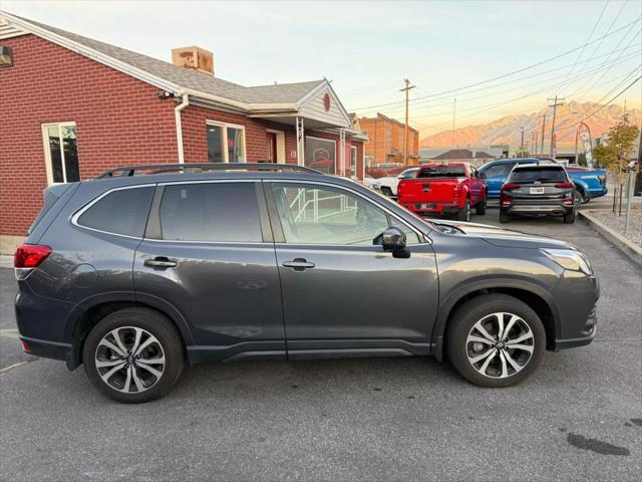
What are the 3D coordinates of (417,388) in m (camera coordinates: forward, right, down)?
(3.59, 0.78, 1.18)

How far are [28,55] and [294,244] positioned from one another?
32.1ft

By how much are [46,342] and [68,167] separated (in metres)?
7.98

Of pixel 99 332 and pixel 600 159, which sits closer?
pixel 99 332

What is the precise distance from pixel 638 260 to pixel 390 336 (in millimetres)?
6389

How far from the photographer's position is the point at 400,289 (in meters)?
3.38

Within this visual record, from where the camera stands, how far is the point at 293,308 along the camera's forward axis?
3.38 m

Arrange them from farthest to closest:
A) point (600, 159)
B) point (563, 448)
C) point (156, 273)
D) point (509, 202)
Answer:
1. point (600, 159)
2. point (509, 202)
3. point (156, 273)
4. point (563, 448)

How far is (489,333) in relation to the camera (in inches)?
138

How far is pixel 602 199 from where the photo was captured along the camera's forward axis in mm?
20062

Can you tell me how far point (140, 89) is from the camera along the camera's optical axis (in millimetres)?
9109

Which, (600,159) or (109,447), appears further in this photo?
(600,159)

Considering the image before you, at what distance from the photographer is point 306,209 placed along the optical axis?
384cm

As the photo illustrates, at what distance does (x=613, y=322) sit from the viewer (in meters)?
5.04

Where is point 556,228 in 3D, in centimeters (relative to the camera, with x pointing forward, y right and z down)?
(1155, 607, -32)

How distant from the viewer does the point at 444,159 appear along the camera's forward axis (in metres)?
70.1

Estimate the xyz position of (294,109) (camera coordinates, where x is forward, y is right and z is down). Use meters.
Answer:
(10.93, -0.65, -3.20)

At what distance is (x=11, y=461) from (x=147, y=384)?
36.8 inches

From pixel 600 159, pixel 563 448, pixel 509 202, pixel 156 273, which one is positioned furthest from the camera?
pixel 600 159

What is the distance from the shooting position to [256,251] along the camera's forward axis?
3367 millimetres

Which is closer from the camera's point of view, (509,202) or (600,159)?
(509,202)

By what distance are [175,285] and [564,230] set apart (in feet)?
35.0

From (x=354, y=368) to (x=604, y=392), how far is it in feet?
6.47
